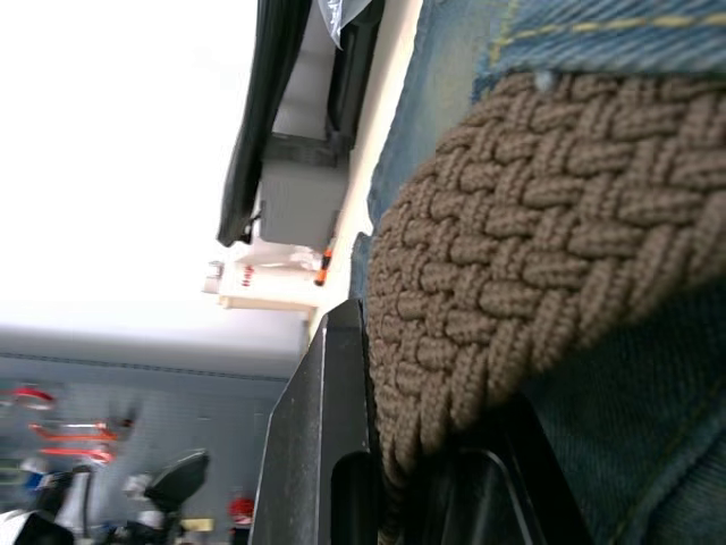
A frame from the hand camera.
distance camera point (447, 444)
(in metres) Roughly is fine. 0.06
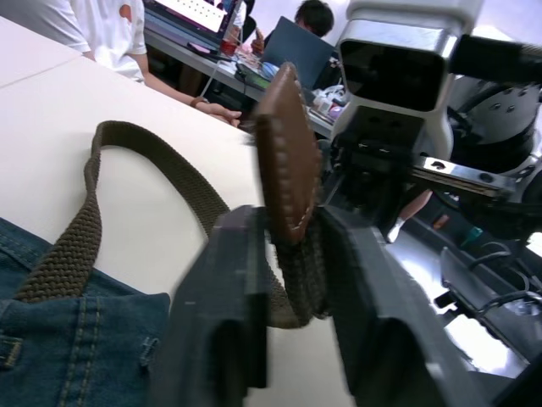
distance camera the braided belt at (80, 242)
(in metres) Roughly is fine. 0.24
